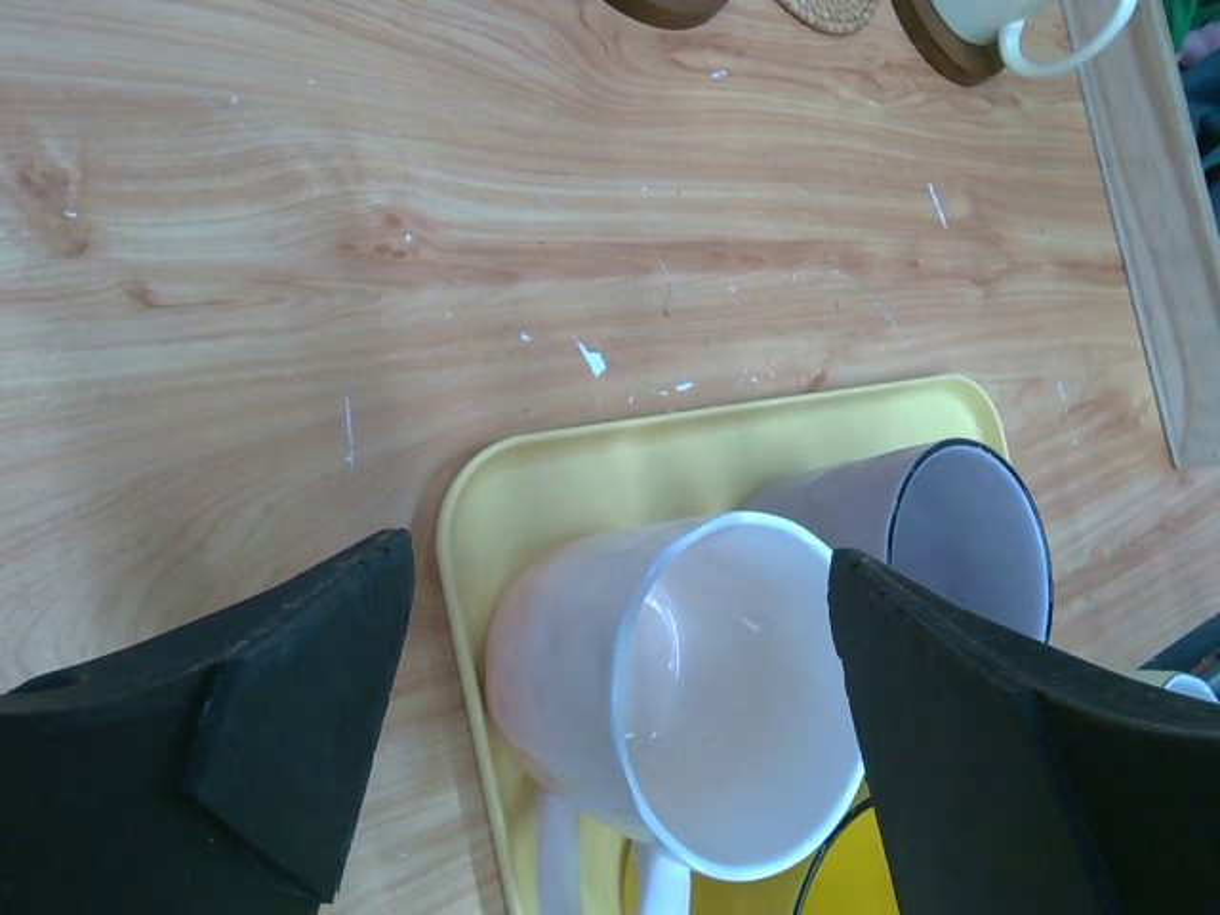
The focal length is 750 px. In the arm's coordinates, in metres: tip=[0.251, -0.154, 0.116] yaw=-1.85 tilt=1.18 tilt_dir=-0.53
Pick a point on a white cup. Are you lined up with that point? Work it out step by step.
White cup: at (668, 694)
Where the gripper would land if lowered vertically: (457, 583)
Error right in the image ≈ 0.075 m
Error up in the image ≈ -0.035 m
Image right, in the arm's axes = (cos(yaw), sin(yaw)) = (cos(-1.85), sin(-1.85)) = (-0.276, -0.961)
Image up, in the arm's axes = (-sin(yaw), cos(yaw)) = (0.961, -0.276)
Move = error right × image right + error up × image up = 0.075 × (-0.276, -0.961) + (-0.035) × (0.961, -0.276) = (-0.054, -0.062) m
New position = tip + move = (0.251, -0.154) + (-0.054, -0.062) = (0.197, -0.216) m
Length of the move = √((-0.054)² + (-0.062)²) = 0.082 m
Lined up (within 0.02 m)? 0.082 ≥ 0.02, so no
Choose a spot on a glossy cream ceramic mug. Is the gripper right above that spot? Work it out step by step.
Glossy cream ceramic mug: at (1005, 27)
Where the gripper would land if lowered vertically: (457, 583)
Error right in the image ≈ 0.290 m
Error up in the image ≈ 0.332 m
Image right, in the arm's axes = (cos(yaw), sin(yaw)) = (cos(-1.85), sin(-1.85)) = (-0.276, -0.961)
Image up, in the arm's axes = (-sin(yaw), cos(yaw)) = (0.961, -0.276)
Move = error right × image right + error up × image up = 0.290 × (-0.276, -0.961) + 0.332 × (0.961, -0.276) = (0.239, -0.370) m
New position = tip + move = (0.251, -0.154) + (0.239, -0.370) = (0.490, -0.524) m
Length of the move = √(0.239² + (-0.370)²) = 0.440 m
Lined up (within 0.02 m)? 0.440 ≥ 0.02, so no
